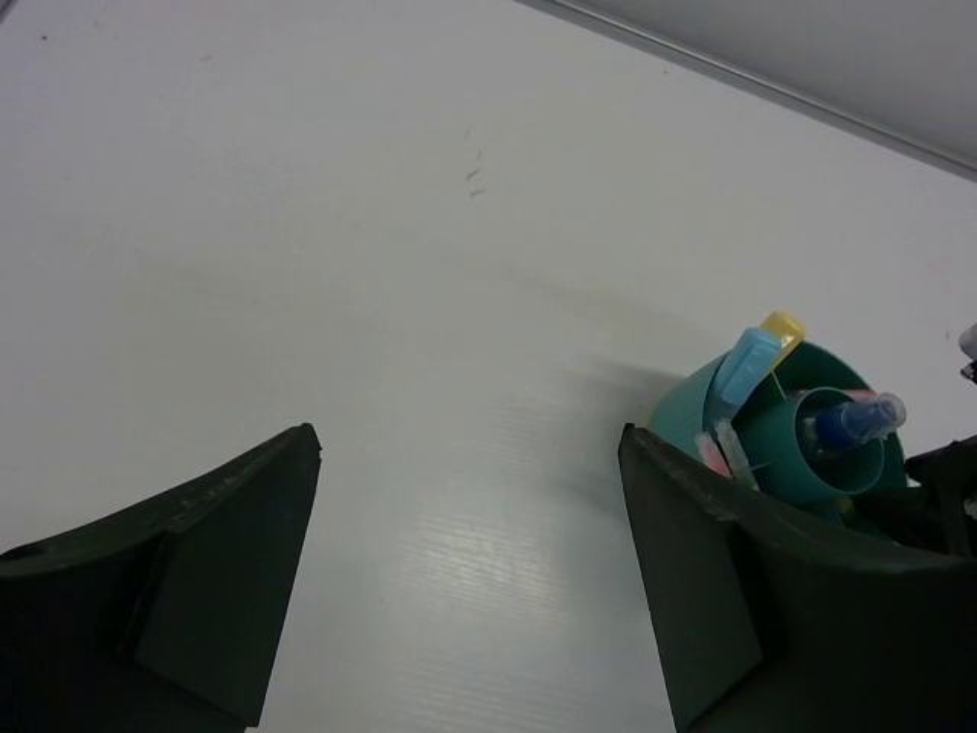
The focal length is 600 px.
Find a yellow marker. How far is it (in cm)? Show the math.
Location: (782, 324)
Edge pixels: (762, 323), (791, 352)
Apparent size = √((791 − 762)² + (352 − 323)²) = 41 px
Physical size ≈ 2.4 cm
Distance = focal length × physical size ÷ apparent size = 600 × 2.4 ÷ 41 = 35.1 cm
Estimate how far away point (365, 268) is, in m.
0.424
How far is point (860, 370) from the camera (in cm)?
51.3
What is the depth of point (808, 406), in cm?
34.1
